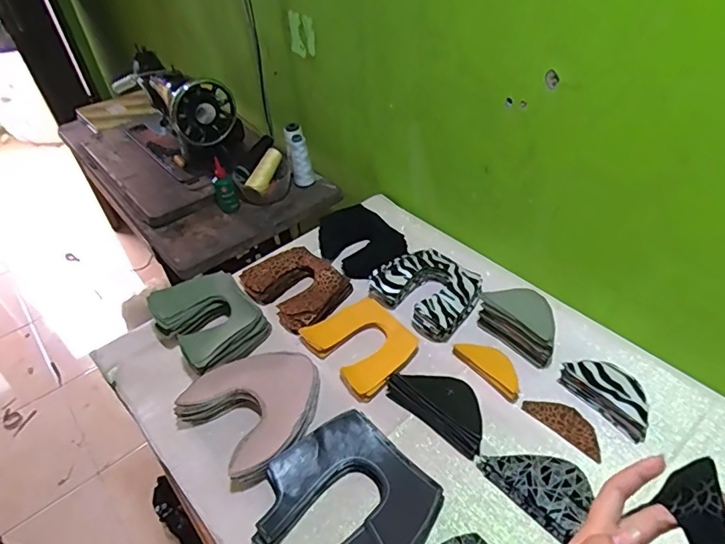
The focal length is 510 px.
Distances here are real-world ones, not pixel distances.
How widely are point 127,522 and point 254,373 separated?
3.518 ft

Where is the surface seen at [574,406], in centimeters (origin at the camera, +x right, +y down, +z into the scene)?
(28.2, 17.9, 67.1)

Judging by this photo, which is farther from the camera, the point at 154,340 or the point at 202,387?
the point at 154,340

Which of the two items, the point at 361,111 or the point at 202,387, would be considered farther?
the point at 361,111

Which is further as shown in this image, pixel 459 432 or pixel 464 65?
pixel 464 65

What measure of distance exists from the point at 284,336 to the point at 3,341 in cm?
177.1

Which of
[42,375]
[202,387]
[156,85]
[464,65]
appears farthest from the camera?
[42,375]

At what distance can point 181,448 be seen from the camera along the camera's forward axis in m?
0.697

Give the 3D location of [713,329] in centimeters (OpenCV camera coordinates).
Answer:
(45.3, 7.5, 65.0)

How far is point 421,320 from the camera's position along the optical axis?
75.7cm

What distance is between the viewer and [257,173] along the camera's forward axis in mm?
1092

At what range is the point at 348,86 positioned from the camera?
3.450ft

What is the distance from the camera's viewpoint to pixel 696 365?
689mm

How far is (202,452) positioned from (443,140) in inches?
24.47

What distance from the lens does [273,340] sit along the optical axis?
821 millimetres

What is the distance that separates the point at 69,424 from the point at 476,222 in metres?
1.493

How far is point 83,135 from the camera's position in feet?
4.690

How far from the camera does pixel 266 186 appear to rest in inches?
43.86

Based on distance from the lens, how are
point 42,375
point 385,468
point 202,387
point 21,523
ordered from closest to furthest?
point 385,468 < point 202,387 < point 21,523 < point 42,375

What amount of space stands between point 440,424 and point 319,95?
0.809 metres

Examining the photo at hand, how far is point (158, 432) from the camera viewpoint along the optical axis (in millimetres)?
720

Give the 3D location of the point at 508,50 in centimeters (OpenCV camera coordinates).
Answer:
(19.7, -29.9, 68.2)

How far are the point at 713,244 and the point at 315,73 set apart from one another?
86.1 centimetres
